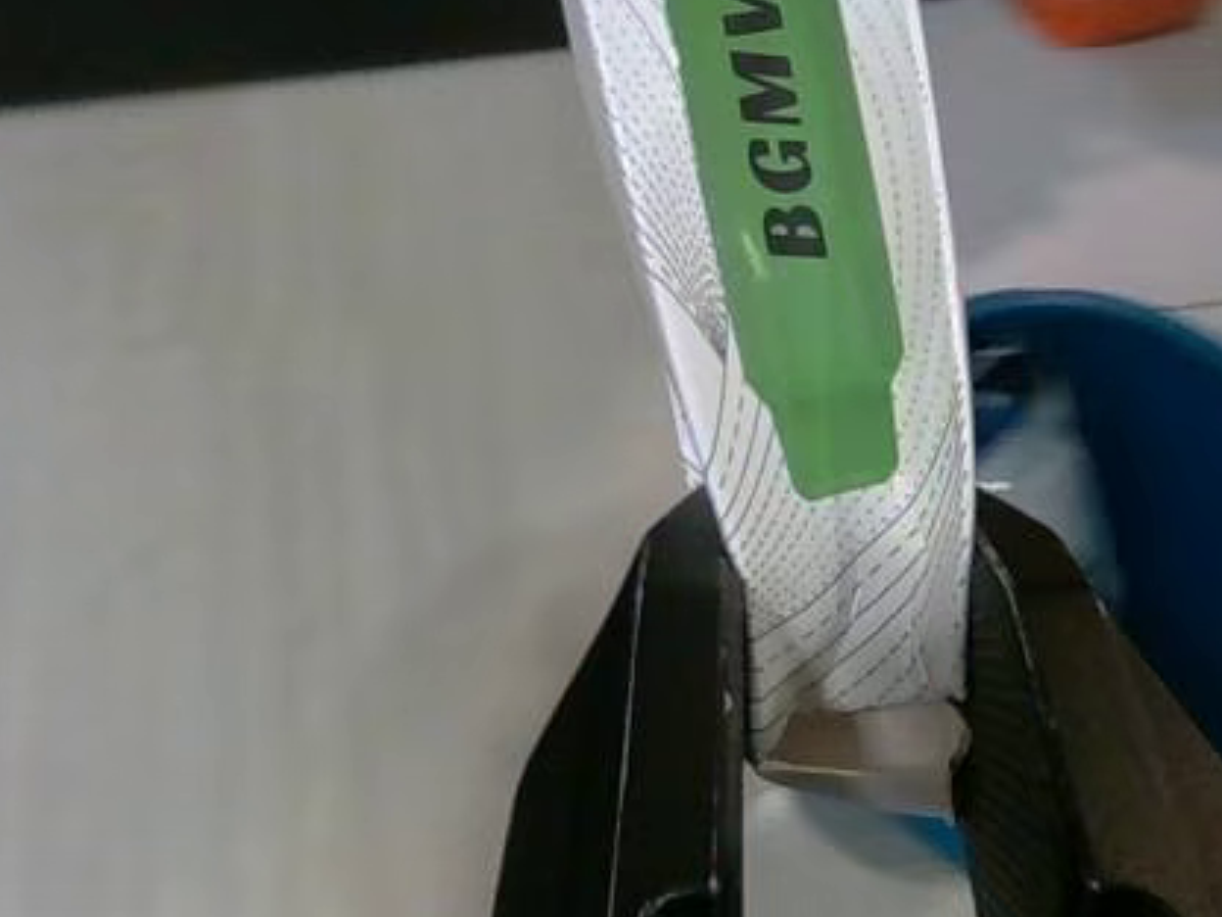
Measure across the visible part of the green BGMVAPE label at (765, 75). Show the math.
Real span ~ 1.3 cm
Endpoints: (685, 90), (847, 60)
Apparent span = sqrt((847 - 685)**2 + (90 - 60)**2) = 165 px
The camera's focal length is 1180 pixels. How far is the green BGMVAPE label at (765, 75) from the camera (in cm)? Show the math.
Depth = focal length * real span / apparent span = 1180 * 1.3 / 165 = 9.3 cm
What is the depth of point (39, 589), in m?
0.705
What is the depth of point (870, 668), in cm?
8.9
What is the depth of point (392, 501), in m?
0.770
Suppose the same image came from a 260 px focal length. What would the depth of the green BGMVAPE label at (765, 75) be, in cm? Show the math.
Depth = focal length * real span / apparent span = 260 * 1.3 / 165 = 2.0 cm
